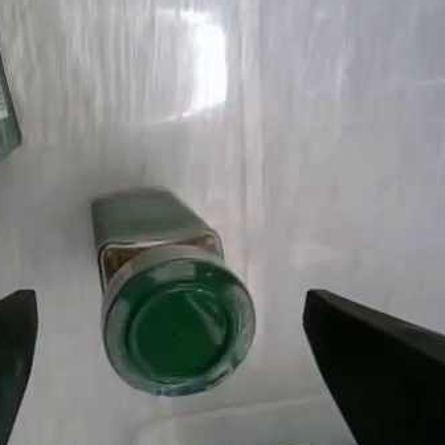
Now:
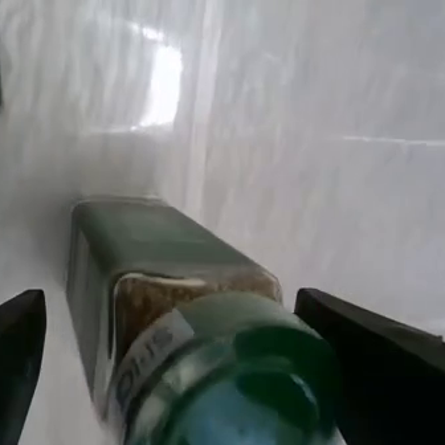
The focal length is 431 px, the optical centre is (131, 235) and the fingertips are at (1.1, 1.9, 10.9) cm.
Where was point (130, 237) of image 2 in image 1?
[115, 220]
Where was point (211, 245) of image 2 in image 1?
[173, 217]
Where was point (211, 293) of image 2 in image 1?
[155, 248]
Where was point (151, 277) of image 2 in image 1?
[123, 245]
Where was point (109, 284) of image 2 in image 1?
[98, 253]
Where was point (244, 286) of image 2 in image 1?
[186, 241]
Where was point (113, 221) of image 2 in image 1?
[106, 210]
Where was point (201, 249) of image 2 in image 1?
[164, 221]
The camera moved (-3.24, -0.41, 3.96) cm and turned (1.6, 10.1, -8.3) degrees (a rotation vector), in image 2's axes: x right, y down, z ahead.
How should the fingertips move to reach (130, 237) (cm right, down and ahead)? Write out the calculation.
Same point in image 1: (115, 220)
Lens distortion: small
With the camera's turn undone = (115, 220) rotated by (-1.6, -10.1, 8.3) degrees = (39, 224)
Disparity in x = 39 - 130 = -91 px
Pixels from centre = 39 - 131 = -92 px
Depth = (focal length * move right - pixels from centre * move ahead) / disparity = (431 * (-3.24) - (-92) * 3.96) / (-91) = (-1396.44 - (-364.32)) / (-91) = -1032.12 / (-91) = 11.3 cm
Right of the camera = (x - centre x) * depth / focal length = (130 - 131) * 11.3 / 431 = 0.0 cm
Down from the camera = (y - centre y) * depth / focal length = (237 - 235) * 11.3 / 431 = 0.1 cm
From the fingertips = (right, down, depth) - fingertips = (0.0, 0.1, 11.3) - (1.1, 1.9, 10.9) = (-1.1, -1.8, 0.4) cm
If I closed now, would that point be between the fingertips? maybe
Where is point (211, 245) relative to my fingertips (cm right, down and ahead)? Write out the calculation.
Same point in image 1: (173, 217)
Lens distortion: small
With the camera's turn undone = (173, 217) rotated by (-1.6, -10.1, 8.3) degrees = (98, 230)
Disparity in x = 98 - 211 = -113 px
Pixels from centre = 98 - 131 = -33 px
Depth = (focal length * move right - pixels from centre * move ahead) / disparity = (431 * (-3.24) - (-33) * 3.96) / (-113) = (-1396.44 - (-130.68)) / (-113) = -1265.76 / (-113) = 11.2 cm
Right of the camera = (x - centre x) * depth / focal length = (211 - 131) * 11.2 / 431 = 2.1 cm
Down from the camera = (y - centre y) * depth / focal length = (245 - 235) * 11.2 / 431 = 0.3 cm
From the fingertips = (right, down, depth) - fingertips = (2.1, 0.3, 11.2) - (1.1, 1.9, 10.9) = (1.0, -1.6, 0.3) cm
If I closed now, would that point be between the fingertips? maybe
